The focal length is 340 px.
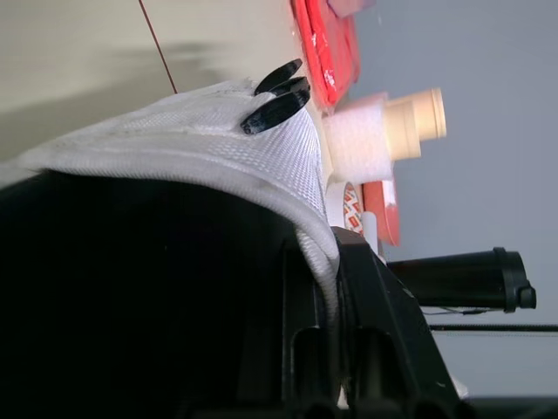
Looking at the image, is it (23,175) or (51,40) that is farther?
(51,40)

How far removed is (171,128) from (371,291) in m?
0.057

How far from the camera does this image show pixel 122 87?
12.1 centimetres

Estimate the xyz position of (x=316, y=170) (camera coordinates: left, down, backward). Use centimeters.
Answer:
(-1.0, -1.2, -9.1)

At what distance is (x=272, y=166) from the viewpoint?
0.069 meters

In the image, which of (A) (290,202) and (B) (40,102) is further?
(B) (40,102)

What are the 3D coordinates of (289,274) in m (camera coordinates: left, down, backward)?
(-0.002, 0.012, -0.066)

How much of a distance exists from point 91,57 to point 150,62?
0.102ft

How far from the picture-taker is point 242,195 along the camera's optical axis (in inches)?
2.47

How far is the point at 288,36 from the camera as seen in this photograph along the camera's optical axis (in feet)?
1.050

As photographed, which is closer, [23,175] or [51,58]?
[23,175]

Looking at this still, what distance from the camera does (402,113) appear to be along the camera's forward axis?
0.377m

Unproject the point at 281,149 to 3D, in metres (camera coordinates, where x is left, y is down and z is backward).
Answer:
(0.000, -0.015, -0.078)

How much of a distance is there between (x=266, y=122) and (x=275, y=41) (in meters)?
0.238

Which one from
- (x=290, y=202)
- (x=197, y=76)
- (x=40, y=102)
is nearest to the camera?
(x=290, y=202)

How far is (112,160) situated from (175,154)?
13mm

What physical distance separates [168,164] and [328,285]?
38mm

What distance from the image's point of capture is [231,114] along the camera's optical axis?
0.083m

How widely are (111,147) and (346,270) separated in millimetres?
53

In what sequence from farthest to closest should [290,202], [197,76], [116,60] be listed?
[197,76], [116,60], [290,202]

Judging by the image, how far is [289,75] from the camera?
0.107 metres

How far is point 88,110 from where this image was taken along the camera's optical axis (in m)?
0.105

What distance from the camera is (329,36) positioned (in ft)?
1.163
